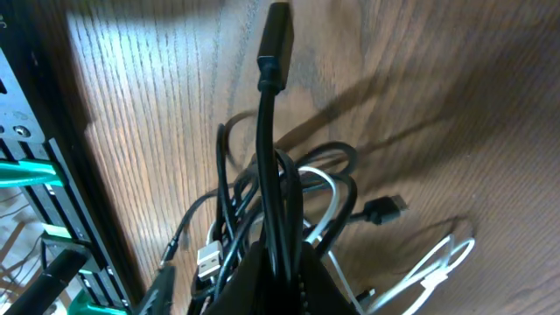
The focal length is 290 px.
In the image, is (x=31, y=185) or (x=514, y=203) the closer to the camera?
(x=514, y=203)

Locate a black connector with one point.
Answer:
(276, 39)

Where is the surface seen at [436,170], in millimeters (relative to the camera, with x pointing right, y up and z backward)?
(106, -8, -193)

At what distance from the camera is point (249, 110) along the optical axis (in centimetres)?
19.0

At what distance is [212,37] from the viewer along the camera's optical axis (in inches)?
6.51

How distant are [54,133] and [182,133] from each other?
0.091 m

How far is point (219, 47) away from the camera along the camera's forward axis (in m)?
0.168

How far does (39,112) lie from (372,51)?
0.703ft

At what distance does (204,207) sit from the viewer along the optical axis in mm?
253

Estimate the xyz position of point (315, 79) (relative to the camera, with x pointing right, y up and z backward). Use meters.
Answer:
(0.020, 0.047, -0.170)

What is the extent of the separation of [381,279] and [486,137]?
6.53 inches

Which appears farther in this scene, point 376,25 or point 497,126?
point 497,126

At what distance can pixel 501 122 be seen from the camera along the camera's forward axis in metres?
0.167

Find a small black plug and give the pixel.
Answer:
(383, 210)

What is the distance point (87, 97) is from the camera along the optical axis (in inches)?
8.01

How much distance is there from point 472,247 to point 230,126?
0.216 meters

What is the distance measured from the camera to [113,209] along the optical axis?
0.901 feet

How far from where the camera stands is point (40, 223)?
0.286m

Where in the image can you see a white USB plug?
(208,261)

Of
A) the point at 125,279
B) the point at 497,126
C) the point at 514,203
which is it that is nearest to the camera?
the point at 497,126
